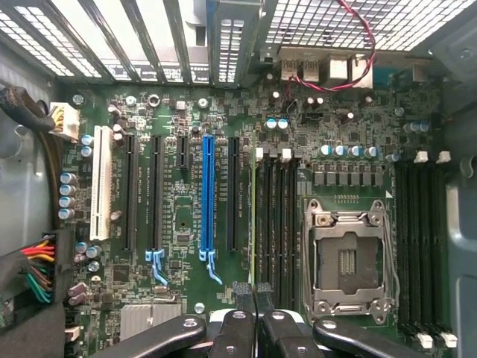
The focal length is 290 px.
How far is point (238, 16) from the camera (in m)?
0.147
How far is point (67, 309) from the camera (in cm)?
22.1
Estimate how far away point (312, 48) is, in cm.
21.5
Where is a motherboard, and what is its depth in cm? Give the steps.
Location: (199, 190)
Opposite edges: (62, 222), (408, 212)
Span in the image = sqrt((408 - 62)^2 + (222 - 212)^2) = 346 px
Actual span: about 28.3 cm
Distance from the camera = focal length * actual span / span in the image = 290 * 28.3 / 346 = 23.7 cm
